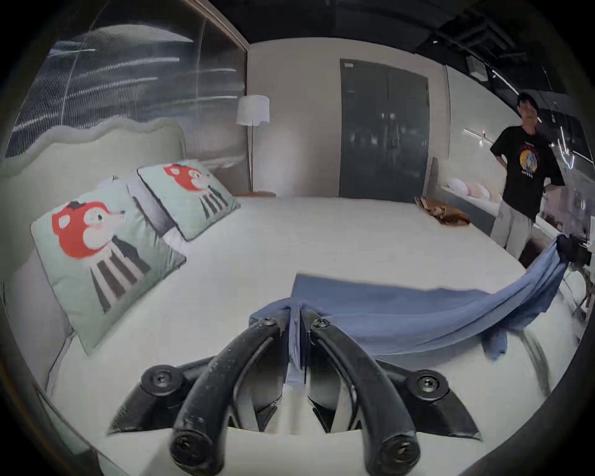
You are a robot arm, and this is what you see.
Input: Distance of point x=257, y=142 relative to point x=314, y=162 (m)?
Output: 0.903 metres.
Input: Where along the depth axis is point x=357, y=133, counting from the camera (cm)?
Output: 215.8 centimetres.
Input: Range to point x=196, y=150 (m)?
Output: 1.260 metres.
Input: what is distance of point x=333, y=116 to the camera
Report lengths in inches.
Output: 81.6 inches.
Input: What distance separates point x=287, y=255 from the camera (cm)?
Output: 51.1 centimetres.
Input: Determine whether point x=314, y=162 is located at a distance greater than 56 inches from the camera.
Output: Yes.
